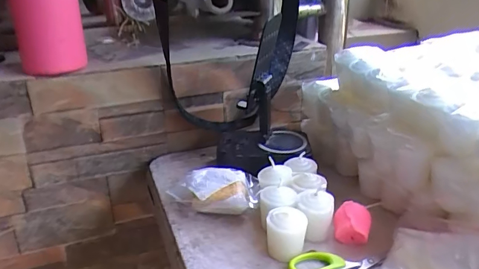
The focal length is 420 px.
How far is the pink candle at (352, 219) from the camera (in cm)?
41.9
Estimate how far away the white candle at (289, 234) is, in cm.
40.7
